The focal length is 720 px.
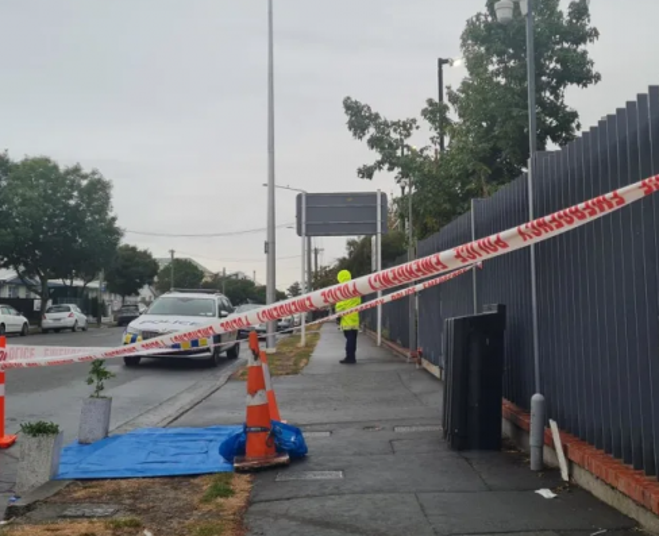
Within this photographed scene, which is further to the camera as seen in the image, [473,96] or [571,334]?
[473,96]

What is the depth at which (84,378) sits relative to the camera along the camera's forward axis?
1317 centimetres

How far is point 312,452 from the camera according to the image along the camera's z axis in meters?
6.64

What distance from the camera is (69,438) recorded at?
309 inches

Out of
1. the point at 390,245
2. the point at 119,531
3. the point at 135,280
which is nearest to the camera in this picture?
the point at 119,531

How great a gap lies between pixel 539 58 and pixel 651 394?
16.3 m

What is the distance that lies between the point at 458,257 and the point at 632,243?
1.09 m

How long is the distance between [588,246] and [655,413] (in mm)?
1465

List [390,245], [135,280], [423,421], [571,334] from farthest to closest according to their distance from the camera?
[135,280] → [390,245] → [423,421] → [571,334]

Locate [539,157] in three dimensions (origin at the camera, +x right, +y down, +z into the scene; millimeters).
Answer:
(1859, -979, 6305)

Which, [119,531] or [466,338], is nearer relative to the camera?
[119,531]

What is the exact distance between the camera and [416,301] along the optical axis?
15106 millimetres

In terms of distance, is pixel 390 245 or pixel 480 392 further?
pixel 390 245

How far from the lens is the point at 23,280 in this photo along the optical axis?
140 feet

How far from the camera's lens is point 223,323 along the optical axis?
19.2 ft

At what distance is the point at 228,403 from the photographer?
33.7 ft

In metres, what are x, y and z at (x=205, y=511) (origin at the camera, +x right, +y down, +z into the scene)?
(-0.83, 1.64, 4.84)

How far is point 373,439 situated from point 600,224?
3.39 metres

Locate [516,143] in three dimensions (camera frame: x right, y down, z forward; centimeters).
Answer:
(484, -321, 1844)

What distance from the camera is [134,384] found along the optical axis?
12761mm

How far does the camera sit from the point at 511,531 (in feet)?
13.8

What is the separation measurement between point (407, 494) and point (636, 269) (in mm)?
2224

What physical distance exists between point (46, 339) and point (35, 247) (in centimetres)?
1246
